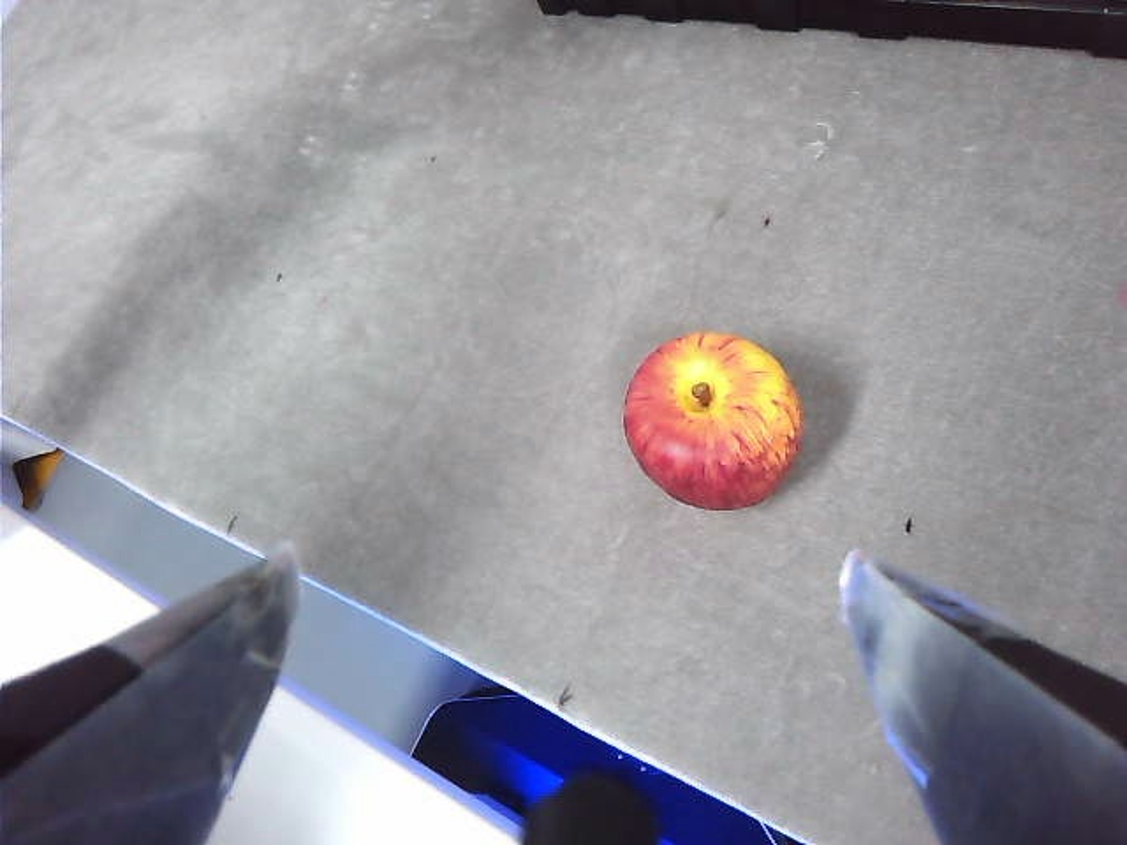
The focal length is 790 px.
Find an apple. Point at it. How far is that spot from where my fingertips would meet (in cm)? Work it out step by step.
Where the fingertips would meet: at (576, 572), depth ≈ 13.4 cm
Apple: at (714, 409), depth ≈ 30.7 cm
Ahead = object depth − fingertip depth = 30.7 − 13.4 = 17.3 cm
Right of the fingertips ≈ 5.3 cm
Down from the fingertips ≈ -3.0 cm
Distance = √(ahead² + right² + down²) = √(17.3² + 5.3² + (-3.0)²) = 18.3 cm
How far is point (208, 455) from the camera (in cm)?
46.8
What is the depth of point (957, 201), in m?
0.370
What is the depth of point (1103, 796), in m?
0.080
